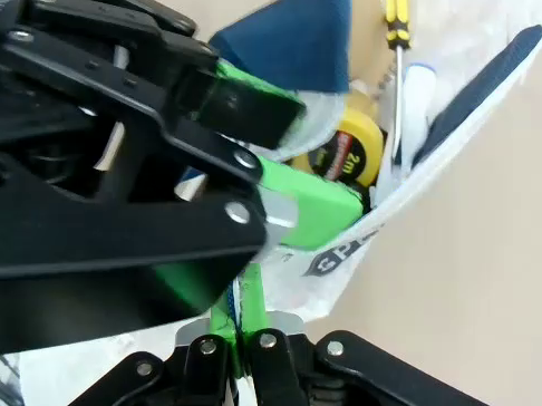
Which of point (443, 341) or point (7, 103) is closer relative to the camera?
point (7, 103)

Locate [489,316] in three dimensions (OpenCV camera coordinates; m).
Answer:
(0.236, 0.122, 0.380)

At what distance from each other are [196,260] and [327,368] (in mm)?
44

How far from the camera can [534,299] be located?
373 mm

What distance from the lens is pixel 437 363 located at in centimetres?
39.2

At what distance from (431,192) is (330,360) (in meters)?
0.31

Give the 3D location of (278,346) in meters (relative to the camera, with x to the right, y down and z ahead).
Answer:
(0.002, 0.037, 0.100)

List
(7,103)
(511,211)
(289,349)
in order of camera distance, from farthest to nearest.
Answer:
(511,211) > (289,349) > (7,103)

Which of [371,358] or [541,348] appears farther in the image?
[541,348]

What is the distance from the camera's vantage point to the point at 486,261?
37.1 centimetres

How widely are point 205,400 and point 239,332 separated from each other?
0.03m

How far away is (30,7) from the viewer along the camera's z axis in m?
0.10

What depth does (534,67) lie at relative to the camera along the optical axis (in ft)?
1.10

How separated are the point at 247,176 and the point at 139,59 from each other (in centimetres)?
5.7

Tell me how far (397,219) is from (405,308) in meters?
0.09

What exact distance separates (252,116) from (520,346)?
1.416 feet

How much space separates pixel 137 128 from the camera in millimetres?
91

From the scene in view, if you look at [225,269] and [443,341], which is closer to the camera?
[225,269]

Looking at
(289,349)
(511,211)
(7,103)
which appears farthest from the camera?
(511,211)

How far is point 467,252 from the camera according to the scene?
14.61 inches

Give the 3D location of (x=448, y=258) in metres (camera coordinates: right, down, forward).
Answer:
(0.178, 0.055, 0.373)

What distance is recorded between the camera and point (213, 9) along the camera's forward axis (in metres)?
0.35

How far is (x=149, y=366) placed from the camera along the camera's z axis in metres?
0.10
